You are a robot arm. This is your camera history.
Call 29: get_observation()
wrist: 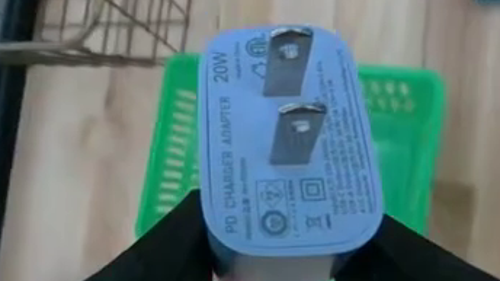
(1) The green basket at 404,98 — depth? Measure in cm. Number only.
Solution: 24.2
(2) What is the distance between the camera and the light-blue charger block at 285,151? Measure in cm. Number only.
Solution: 7.6
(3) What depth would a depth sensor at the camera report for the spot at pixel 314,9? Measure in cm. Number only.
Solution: 30.2
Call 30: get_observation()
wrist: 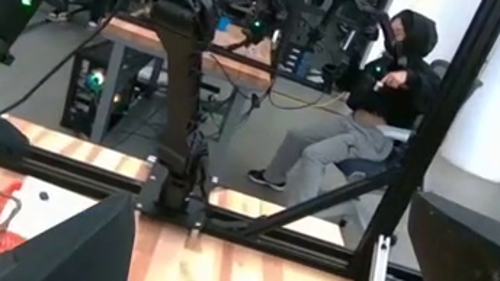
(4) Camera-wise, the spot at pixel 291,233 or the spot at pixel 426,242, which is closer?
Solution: spot at pixel 426,242
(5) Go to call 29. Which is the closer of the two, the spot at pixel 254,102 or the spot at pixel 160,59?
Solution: spot at pixel 254,102
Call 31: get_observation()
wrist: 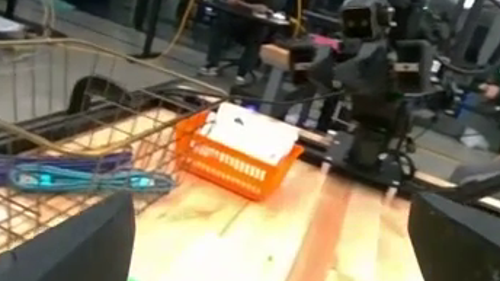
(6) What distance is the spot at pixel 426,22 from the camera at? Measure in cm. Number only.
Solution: 64.9
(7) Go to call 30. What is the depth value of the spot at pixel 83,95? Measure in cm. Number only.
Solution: 274.8
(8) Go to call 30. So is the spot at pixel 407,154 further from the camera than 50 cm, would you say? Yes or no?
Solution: Yes
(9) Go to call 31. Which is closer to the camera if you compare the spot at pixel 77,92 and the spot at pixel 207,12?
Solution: spot at pixel 77,92
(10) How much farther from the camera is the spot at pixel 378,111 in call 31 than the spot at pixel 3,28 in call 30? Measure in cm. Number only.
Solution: 32.8
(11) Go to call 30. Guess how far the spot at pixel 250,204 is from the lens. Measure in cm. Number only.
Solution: 100.0
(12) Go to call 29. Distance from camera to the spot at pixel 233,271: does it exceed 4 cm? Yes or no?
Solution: Yes
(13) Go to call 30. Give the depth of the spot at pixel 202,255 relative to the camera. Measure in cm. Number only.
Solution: 79.8
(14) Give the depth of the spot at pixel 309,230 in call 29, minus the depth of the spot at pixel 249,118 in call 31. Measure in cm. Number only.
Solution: -58.0
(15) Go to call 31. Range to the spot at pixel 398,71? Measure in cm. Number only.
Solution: 57.5
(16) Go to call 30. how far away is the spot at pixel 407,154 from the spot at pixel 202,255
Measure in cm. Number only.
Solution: 38.4
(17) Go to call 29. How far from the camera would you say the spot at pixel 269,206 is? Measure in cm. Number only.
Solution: 7.5
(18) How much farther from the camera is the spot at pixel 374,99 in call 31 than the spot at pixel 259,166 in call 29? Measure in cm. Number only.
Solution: 63.1
